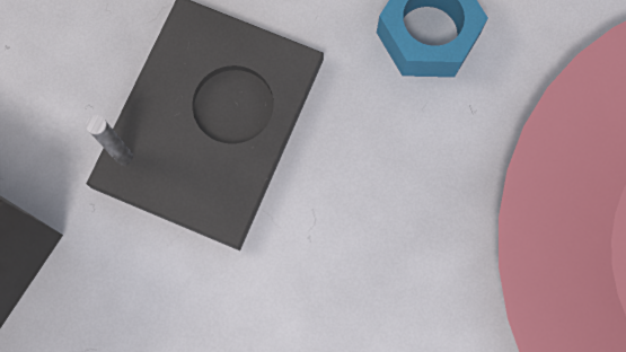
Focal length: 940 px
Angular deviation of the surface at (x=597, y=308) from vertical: 66°
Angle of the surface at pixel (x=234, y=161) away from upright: 90°
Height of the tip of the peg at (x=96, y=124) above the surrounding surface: 4 centimetres
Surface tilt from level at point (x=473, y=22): 0°
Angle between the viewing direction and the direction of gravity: 12°
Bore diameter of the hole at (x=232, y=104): 3 centimetres
